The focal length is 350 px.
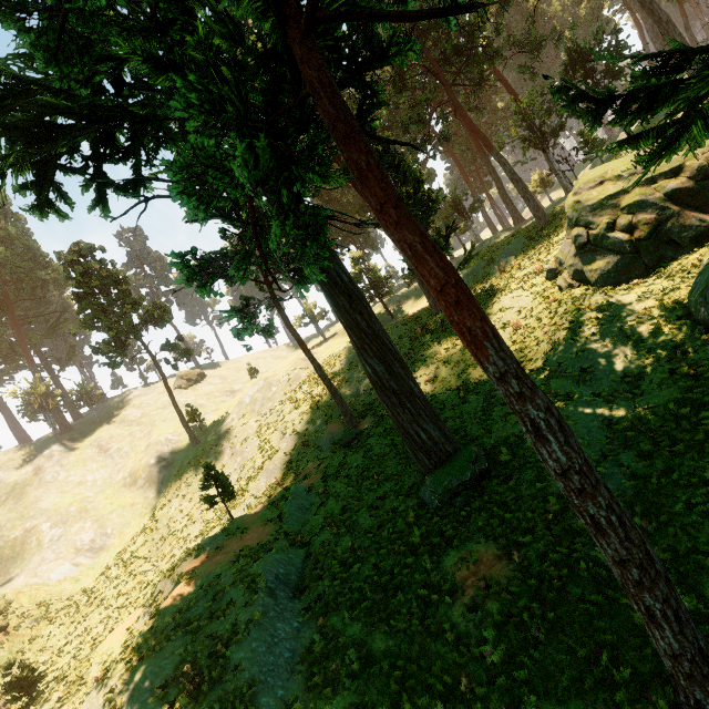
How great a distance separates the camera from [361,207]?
48281 mm

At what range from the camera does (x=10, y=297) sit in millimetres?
59281

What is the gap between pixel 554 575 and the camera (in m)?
8.93

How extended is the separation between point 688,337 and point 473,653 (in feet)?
41.8

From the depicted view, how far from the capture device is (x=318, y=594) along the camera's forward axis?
41.7ft

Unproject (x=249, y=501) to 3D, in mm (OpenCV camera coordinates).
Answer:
(-7374, 10339, 24969)

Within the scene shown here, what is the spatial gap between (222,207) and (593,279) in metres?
20.9

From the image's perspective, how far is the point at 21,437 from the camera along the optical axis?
69.9 m

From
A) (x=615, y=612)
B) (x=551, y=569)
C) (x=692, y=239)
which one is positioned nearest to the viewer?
(x=615, y=612)

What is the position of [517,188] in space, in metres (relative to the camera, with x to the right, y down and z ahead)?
(13.57, -13.75, 29.44)

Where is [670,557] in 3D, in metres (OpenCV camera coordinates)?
(7.40, 4.75, 8.29)

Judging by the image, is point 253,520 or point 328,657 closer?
point 328,657

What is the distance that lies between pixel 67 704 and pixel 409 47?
85.7 ft

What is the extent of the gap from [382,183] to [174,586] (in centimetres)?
1869

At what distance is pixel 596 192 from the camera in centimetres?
1703

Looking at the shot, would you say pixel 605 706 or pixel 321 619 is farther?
pixel 321 619

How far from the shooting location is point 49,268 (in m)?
61.3

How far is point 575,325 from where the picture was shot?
53.8ft

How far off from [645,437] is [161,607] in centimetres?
1910

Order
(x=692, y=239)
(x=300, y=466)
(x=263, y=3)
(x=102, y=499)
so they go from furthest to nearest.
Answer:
(x=102, y=499)
(x=300, y=466)
(x=692, y=239)
(x=263, y=3)

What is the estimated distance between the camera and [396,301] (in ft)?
155

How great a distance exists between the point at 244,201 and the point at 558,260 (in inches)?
734

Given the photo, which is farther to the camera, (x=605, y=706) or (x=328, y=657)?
(x=328, y=657)
